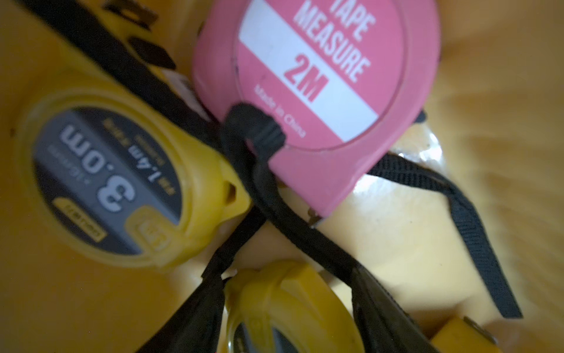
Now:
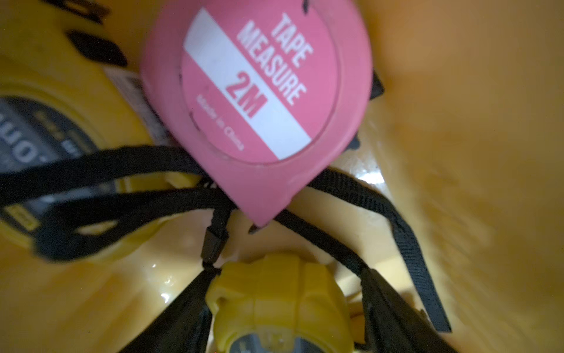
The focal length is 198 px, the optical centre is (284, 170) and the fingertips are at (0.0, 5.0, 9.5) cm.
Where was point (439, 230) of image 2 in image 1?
[509, 203]
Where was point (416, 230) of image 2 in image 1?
[479, 206]
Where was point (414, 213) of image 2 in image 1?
[477, 188]
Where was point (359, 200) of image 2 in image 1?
[414, 180]
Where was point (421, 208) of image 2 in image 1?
[485, 180]
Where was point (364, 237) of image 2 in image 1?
[418, 222]
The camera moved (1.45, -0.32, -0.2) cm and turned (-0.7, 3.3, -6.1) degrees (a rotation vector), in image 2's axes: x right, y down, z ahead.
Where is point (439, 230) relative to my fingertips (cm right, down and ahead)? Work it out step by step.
Same point in image 1: (509, 203)
Lens distortion: small
Corrected for the turn = (509, 203) rotated by (0.7, -3.3, 6.1) degrees = (480, 220)
Disparity in x = 480 - 439 = 41 px
Pixels from centre = 480 - 284 = 196 px
Depth = (focal length * move right - pixels from centre * move ahead) / disparity = (198 * 1.45 - 196 * (-0.2)) / 41 = (287.1 - (-39.2)) / 41 = 326.3 / 41 = 8.0 cm
Right of the camera = (x - centre x) * depth / focal length = (439 - 284) * 8.0 / 198 = 6.3 cm
Down from the camera = (y - centre y) * depth / focal length = (230 - 170) * 8.0 / 198 = 2.4 cm
Offset = (right, down, depth) - fingertips = (6.3, 2.4, 8.0) - (0.0, 5.0, 9.5) = (6.3, -2.6, -1.5) cm
If I closed now, would that point be between the fingertips? no
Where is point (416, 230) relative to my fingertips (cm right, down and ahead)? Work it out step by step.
Same point in image 1: (479, 206)
Lens distortion: small
Corrected for the turn = (479, 206) rotated by (0.7, -3.3, 6.1) degrees = (453, 221)
Disparity in x = 453 - 416 = 37 px
Pixels from centre = 453 - 284 = 169 px
Depth = (focal length * move right - pixels from centre * move ahead) / disparity = (198 * 1.45 - 169 * (-0.2)) / 37 = (287.1 - (-33.8)) / 37 = 320.9 / 37 = 8.7 cm
Right of the camera = (x - centre x) * depth / focal length = (416 - 284) * 8.7 / 198 = 5.8 cm
Down from the camera = (y - centre y) * depth / focal length = (230 - 170) * 8.7 / 198 = 2.6 cm
Offset = (right, down, depth) - fingertips = (5.8, 2.6, 8.7) - (0.0, 5.0, 9.5) = (5.8, -2.4, -0.8) cm
If I closed now, would that point be between the fingertips? no
